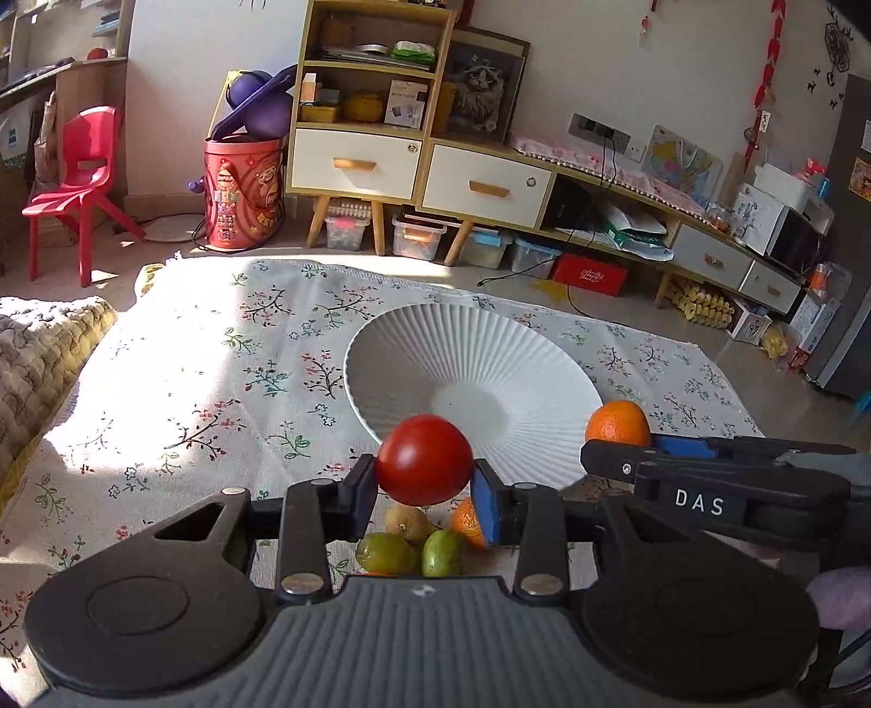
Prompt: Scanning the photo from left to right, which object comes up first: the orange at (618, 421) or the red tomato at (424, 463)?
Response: the red tomato

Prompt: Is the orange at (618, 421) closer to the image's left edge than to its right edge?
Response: no

